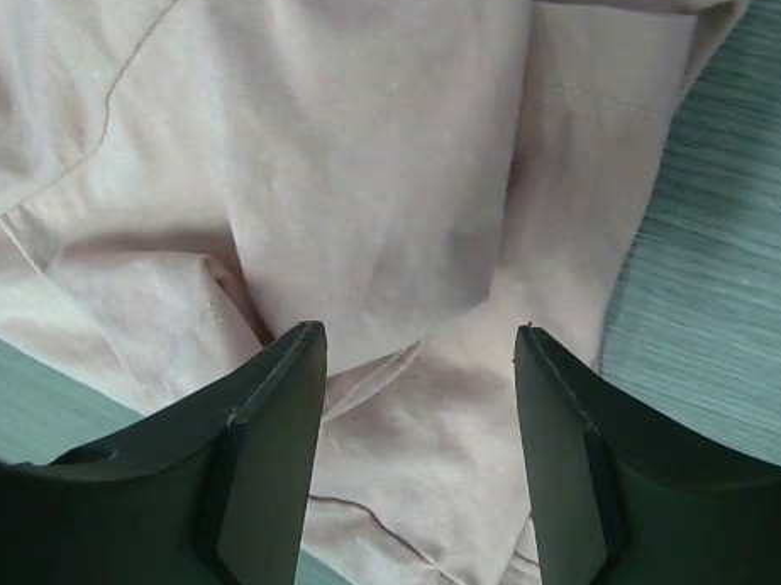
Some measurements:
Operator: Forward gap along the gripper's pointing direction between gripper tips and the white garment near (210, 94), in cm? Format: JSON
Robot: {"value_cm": 5.5}
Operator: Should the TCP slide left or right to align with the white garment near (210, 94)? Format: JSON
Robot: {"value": "left"}
